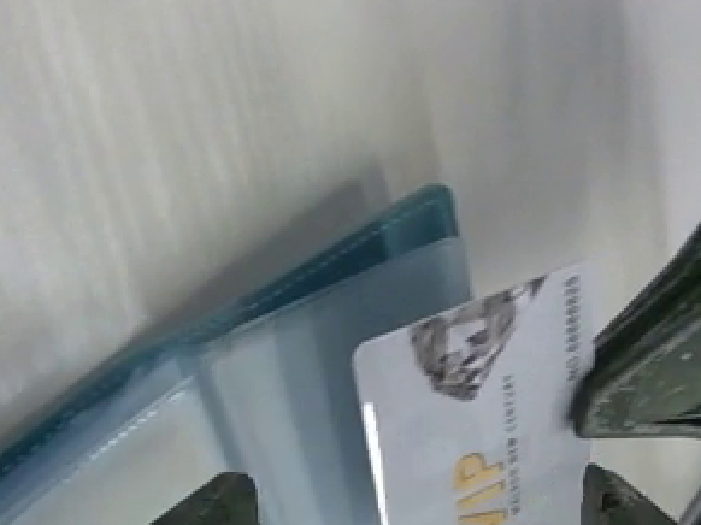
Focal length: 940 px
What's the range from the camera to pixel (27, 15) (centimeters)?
About 16.0cm.

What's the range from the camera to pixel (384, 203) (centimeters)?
About 23.3cm.

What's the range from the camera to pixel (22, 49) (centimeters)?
About 16.0cm.

